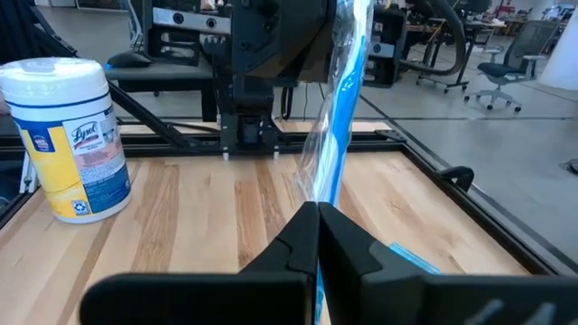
### depth of the spot at pixel <541, 195>
227.0 cm

### is the spot at pixel <163, 209> closer than 30 cm to the camera
No

### Let me know the depth of the spot at pixel <199, 205>.
48.3 cm

### Compute the norm of the vector from the spot at pixel <211, 223> to the spot at pixel <541, 195>.
277.4 cm

### What is the distance between the camera and the spot at pixel <430, 142>?
299.0 cm

### Work out how far the spot at pixel <211, 223> is from the camera's viewpoint.
44.9 cm

### Depth to the spot at pixel <60, 147>, please.
36.0 cm

### At what distance from the camera does the spot at pixel <107, 254> appear?
38.3 cm

